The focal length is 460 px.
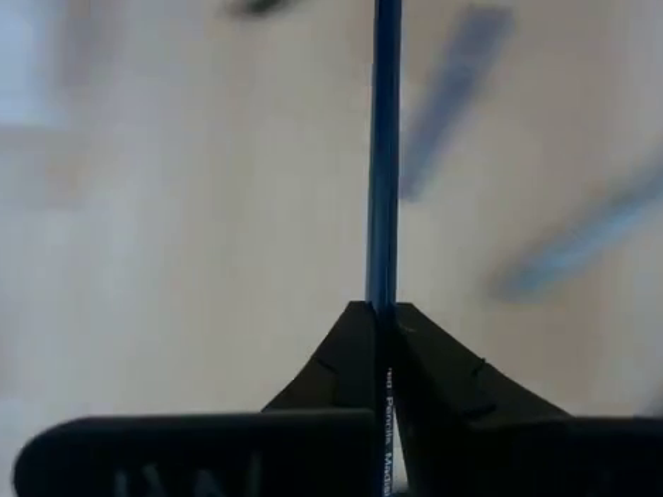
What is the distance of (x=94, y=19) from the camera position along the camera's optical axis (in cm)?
25.9

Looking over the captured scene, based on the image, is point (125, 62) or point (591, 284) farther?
point (125, 62)

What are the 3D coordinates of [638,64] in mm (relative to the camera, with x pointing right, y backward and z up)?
(111, -162, 67)

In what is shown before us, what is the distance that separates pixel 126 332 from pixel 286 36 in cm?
17.0

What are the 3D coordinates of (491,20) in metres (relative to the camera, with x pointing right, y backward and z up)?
(0.064, -0.181, 0.091)

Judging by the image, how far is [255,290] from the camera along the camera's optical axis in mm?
216

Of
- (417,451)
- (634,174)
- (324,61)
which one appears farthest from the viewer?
(324,61)

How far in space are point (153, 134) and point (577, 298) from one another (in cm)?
21.3

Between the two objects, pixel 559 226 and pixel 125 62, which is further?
pixel 125 62

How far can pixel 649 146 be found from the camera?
0.160 meters

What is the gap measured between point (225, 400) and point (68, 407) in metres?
0.103

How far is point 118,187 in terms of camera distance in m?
0.248

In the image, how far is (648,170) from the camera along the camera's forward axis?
0.524ft

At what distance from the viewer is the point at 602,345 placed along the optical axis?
16.3 cm

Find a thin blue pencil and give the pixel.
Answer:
[383, 153]

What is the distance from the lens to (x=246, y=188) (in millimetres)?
219

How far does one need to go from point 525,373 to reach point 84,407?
0.228 metres

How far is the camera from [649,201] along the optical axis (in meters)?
0.158
